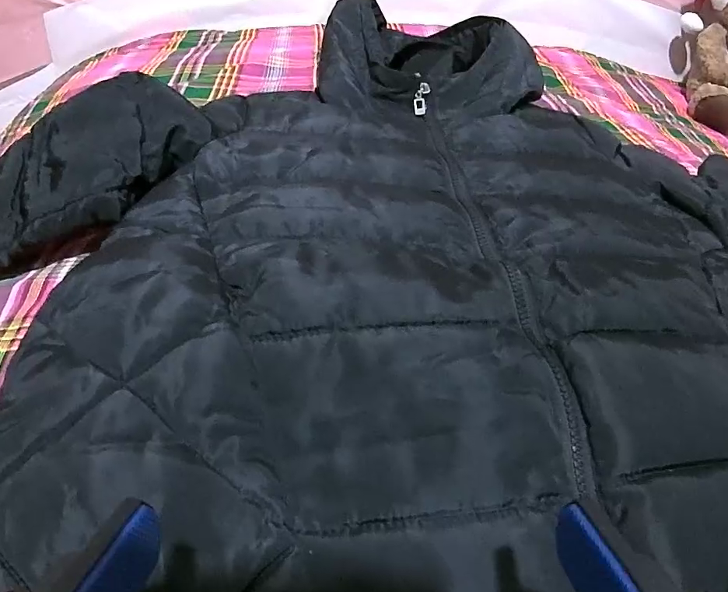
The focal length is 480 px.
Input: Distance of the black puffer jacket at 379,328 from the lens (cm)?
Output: 20.6 cm
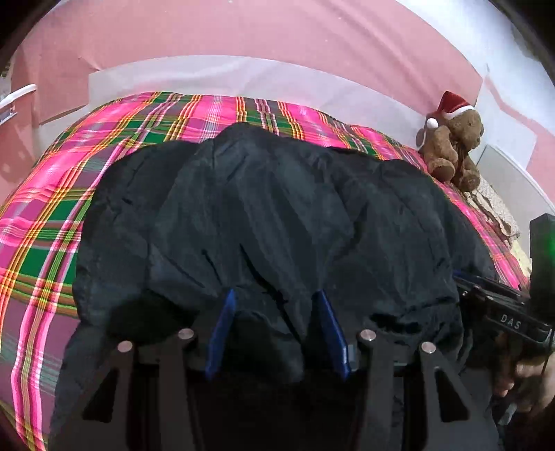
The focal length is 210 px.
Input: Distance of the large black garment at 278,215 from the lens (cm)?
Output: 12.9 cm
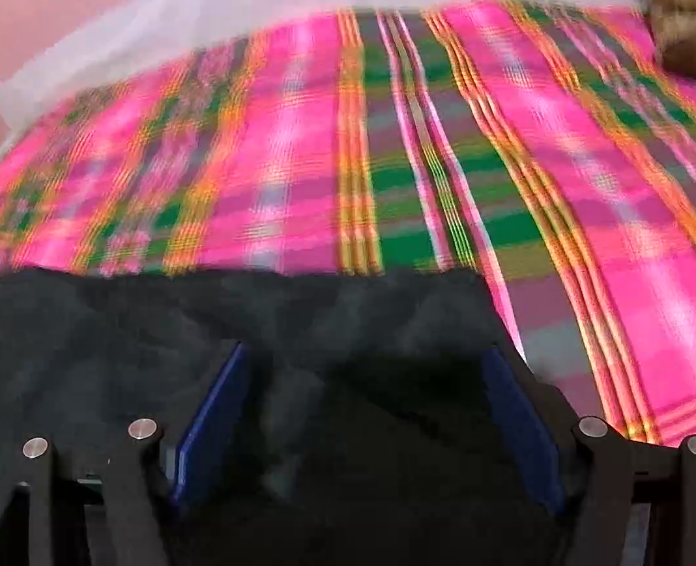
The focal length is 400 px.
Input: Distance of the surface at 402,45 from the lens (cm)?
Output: 46.6 cm
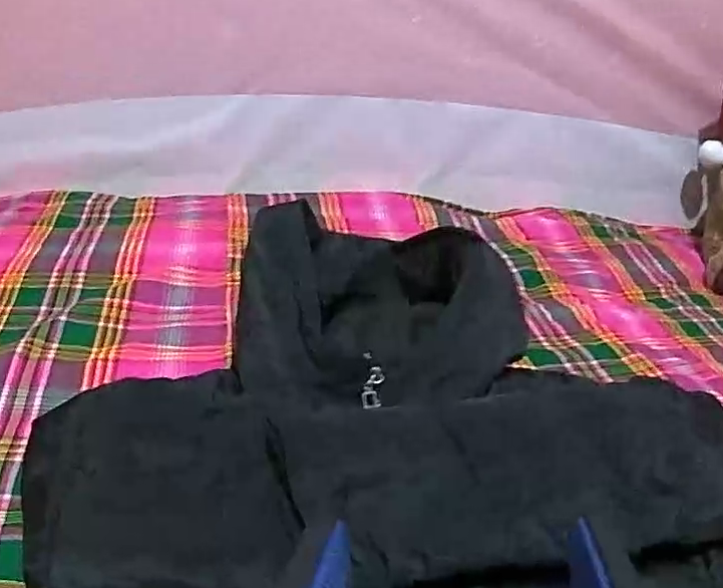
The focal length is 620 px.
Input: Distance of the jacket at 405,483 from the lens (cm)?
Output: 34.2 cm
